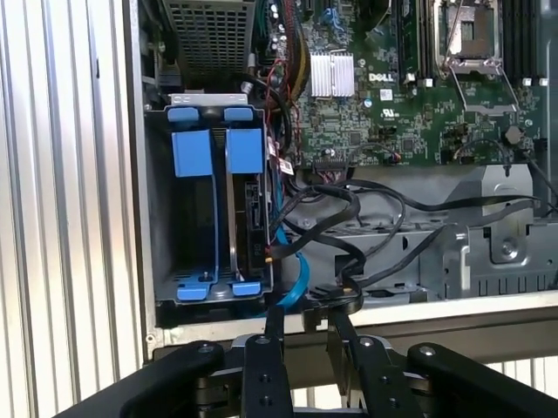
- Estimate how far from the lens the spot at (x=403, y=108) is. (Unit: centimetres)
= 36.2
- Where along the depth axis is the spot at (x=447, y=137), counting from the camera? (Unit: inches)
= 14.4
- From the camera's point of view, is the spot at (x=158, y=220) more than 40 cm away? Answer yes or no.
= No
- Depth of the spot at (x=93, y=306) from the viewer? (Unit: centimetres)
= 33.6
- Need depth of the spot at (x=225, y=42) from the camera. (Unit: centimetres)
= 24.3
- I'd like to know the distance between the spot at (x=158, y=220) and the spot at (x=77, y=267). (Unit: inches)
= 6.5
